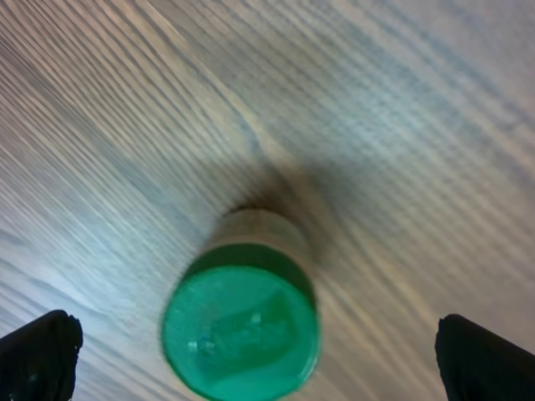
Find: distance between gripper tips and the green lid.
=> Approximately 4.1 centimetres
